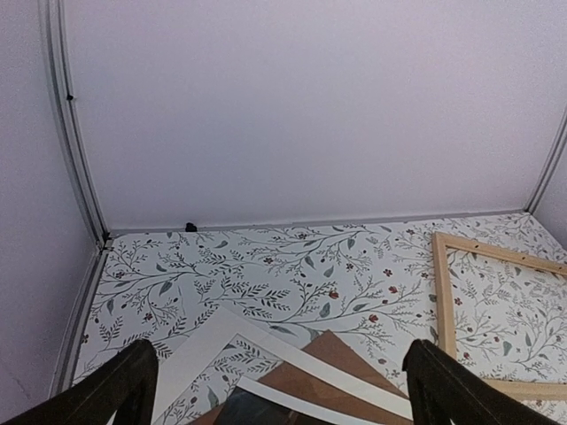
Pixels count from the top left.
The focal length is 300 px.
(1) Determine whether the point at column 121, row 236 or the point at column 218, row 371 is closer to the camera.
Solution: point at column 218, row 371
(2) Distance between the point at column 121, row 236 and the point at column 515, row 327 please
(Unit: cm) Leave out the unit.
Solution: 75.6
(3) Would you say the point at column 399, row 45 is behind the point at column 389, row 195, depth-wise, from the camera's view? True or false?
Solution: False
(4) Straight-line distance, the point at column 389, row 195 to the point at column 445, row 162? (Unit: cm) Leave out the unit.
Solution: 14.9
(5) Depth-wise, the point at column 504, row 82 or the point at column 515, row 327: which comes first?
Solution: point at column 515, row 327
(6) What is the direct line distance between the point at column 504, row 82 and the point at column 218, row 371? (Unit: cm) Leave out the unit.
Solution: 75.9
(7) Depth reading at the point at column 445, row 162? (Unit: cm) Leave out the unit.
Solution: 59.0
